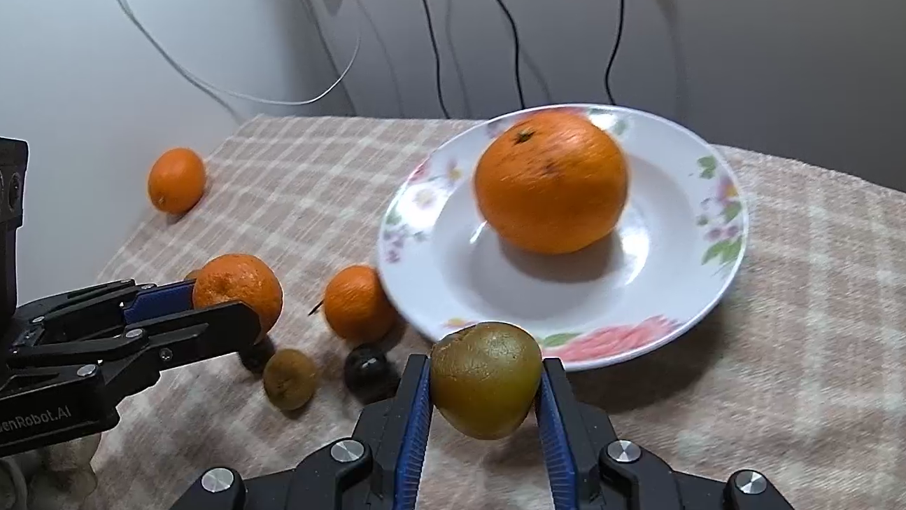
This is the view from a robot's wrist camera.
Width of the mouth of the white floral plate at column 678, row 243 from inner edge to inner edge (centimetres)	16.5
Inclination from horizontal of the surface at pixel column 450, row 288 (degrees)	41
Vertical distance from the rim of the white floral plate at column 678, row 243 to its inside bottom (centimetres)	2.9
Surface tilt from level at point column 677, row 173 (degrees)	35
